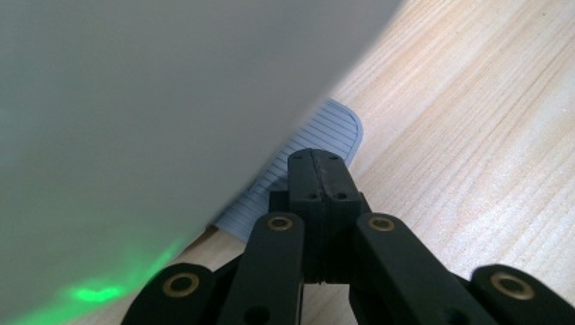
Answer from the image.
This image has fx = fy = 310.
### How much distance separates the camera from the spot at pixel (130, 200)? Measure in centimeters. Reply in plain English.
12.5 cm.

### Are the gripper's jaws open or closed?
closed

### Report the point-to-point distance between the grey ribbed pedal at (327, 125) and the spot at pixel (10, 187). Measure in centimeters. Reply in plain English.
Straight line: 13.6 cm.

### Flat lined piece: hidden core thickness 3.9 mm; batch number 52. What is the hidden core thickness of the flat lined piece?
3.9 mm

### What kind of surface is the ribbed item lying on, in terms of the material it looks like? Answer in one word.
wood

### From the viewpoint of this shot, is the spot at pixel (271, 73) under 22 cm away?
Yes

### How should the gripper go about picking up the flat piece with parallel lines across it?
Open the jaws first, then grip it gently by its exposed rounded edge.

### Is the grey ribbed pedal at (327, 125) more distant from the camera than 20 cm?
No

